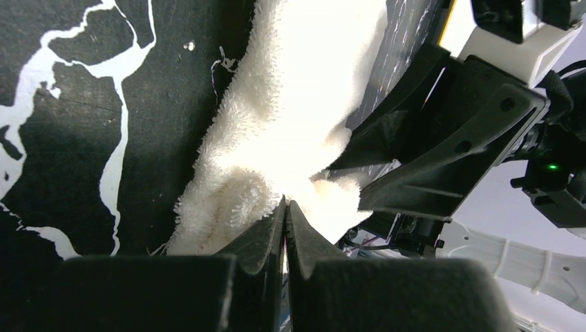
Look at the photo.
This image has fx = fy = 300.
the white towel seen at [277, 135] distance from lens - 5.4 inches
